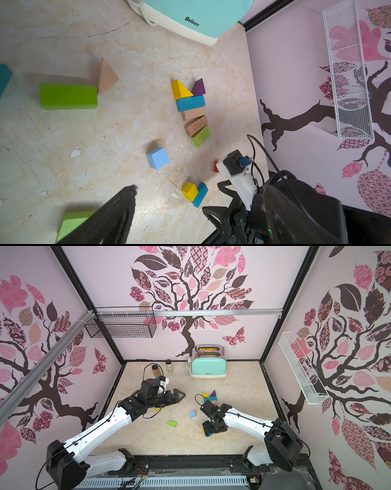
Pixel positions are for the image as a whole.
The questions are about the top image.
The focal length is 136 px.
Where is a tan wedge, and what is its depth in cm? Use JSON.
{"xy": [106, 77], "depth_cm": 22.7}
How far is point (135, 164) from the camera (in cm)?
26.5
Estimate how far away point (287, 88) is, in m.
0.633
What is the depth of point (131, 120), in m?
0.272
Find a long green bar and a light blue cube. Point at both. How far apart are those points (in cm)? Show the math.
Long green bar: at (68, 96), depth ≈ 19.1 cm
Light blue cube: at (157, 158), depth ≈ 26.6 cm
Difference across the image ≈ 14.7 cm
Depth difference = 26.6 - 19.1 = 7.5 cm
Straight-line distance = √(difference across the image² + depth difference²) = √(14.7² + 7.5²) = 16.5 cm
